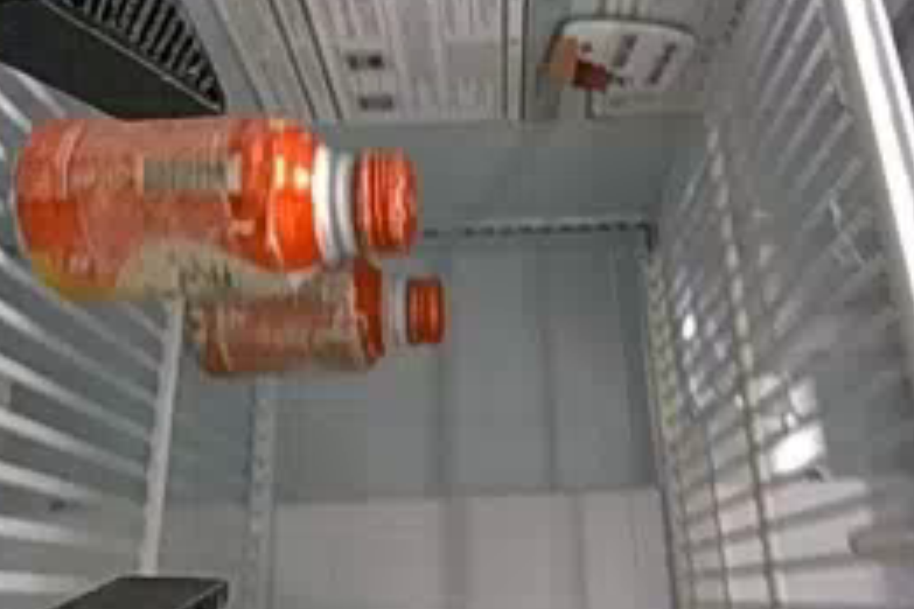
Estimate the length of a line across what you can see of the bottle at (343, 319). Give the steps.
Real size ≈ 13.2 cm
Edges: (196, 359), (443, 293)
Size in pixels = sqrt((443 - 196)^2 + (359 - 293)^2) = 256 px
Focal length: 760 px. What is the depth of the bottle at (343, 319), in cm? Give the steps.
Distance from the camera = focal length * real size / size in pixels = 760 * 13.2 / 256 = 39.2 cm
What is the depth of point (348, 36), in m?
0.366
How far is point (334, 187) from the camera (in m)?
0.262
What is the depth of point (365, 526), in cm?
51.3
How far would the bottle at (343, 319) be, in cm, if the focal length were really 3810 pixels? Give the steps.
Distance from the camera = focal length * real size / size in pixels = 3810 * 13.2 / 256 = 196.5 cm
